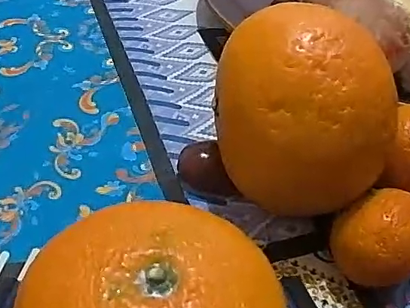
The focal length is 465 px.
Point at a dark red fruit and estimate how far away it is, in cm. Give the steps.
Location: (199, 167)
Opposite edges: (189, 145), (217, 202)
Size in pixels = sqrt((217 - 189)^2 + (202 - 145)^2) = 64 px
True size ≈ 2.2 cm
Depth = focal length * true size / size in pixels = 465 * 2.2 / 64 = 16.0 cm
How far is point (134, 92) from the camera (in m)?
0.20
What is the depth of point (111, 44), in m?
0.22
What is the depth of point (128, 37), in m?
0.23
